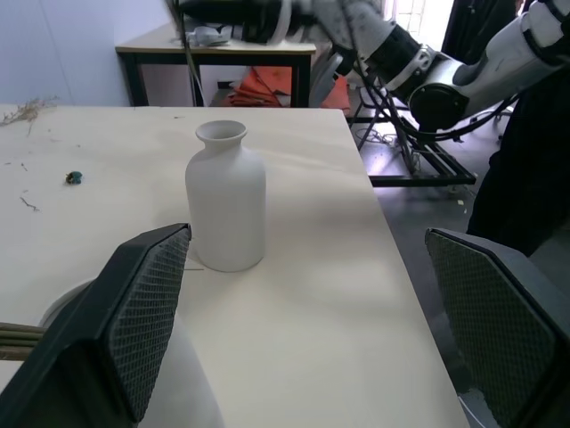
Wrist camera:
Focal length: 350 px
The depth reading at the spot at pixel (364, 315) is 32.9 cm.
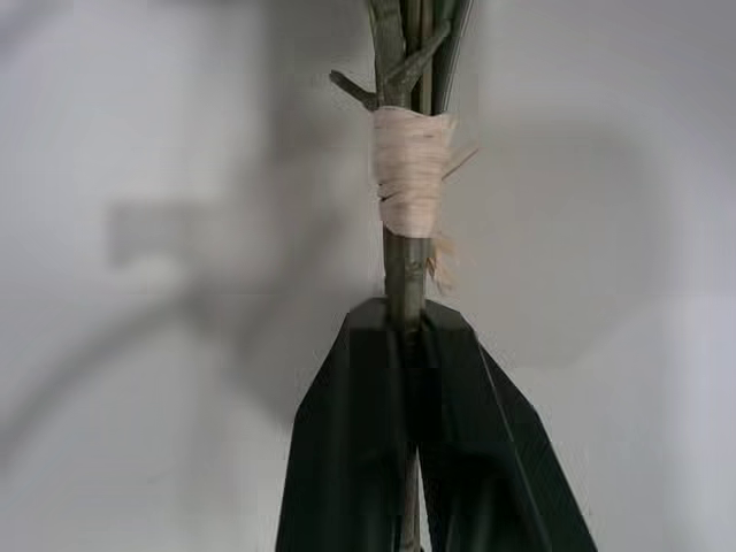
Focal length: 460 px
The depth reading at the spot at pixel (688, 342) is 11.3 cm.
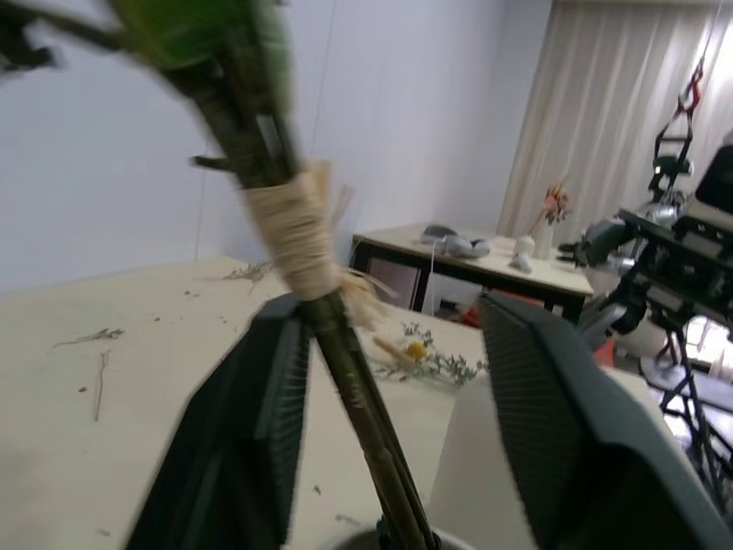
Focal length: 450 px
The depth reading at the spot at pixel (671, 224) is 25.9 cm.
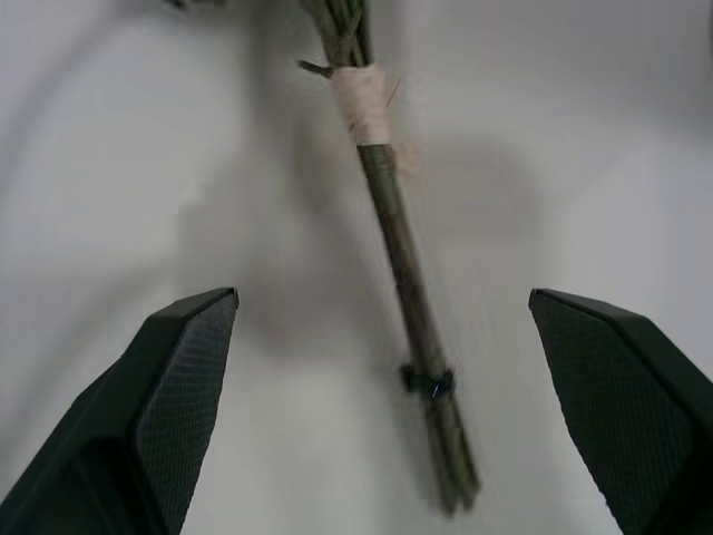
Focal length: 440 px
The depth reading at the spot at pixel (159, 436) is 6.4 cm.
